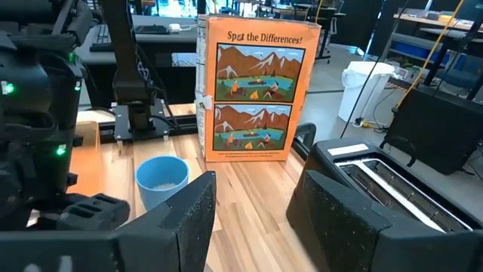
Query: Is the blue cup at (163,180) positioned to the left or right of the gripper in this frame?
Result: From what I can see, left.
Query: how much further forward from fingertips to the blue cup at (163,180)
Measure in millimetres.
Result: Estimated 268 millimetres.
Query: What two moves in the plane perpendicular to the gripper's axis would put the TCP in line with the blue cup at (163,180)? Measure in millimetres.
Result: The gripper should go 141 millimetres to the left and 159 millimetres down.
